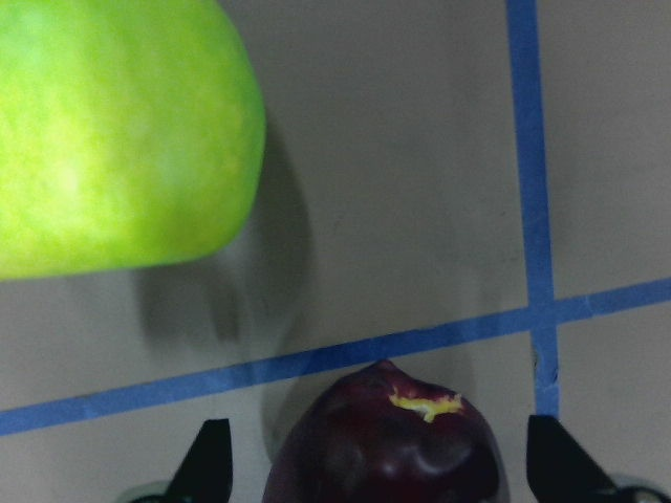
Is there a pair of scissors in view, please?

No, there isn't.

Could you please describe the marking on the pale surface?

Blue lines cross on it, one running roughly up and down and the other from side to side.

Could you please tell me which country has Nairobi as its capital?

Nairobi is the capital of Kenya.

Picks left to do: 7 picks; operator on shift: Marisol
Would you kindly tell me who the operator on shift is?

The operator on shift is Marisol.

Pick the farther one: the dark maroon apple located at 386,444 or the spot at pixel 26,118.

dark maroon apple located at 386,444

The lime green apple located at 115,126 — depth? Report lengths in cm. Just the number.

8.9

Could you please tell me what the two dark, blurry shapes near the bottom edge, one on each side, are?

They appear to be the fingers of the gripper.

